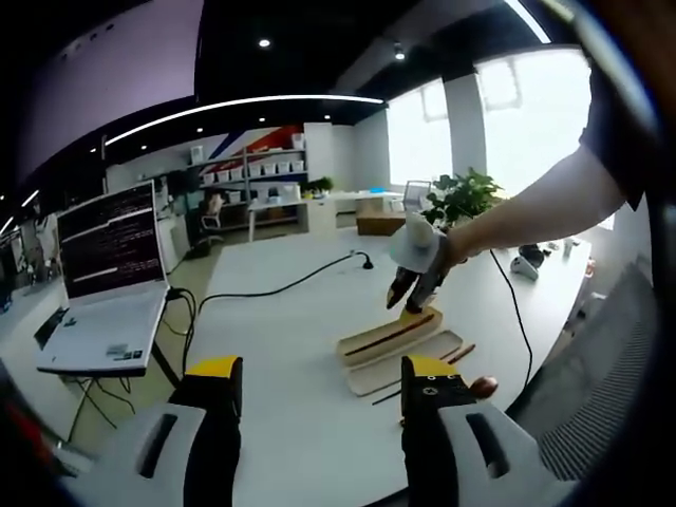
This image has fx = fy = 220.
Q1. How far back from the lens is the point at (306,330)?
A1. 0.463 m

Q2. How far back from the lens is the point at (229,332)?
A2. 0.456 m

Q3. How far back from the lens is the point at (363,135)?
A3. 5.059 m

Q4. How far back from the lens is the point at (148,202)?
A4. 0.369 m

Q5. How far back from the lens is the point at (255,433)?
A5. 0.227 m

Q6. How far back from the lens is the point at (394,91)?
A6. 3.513 m

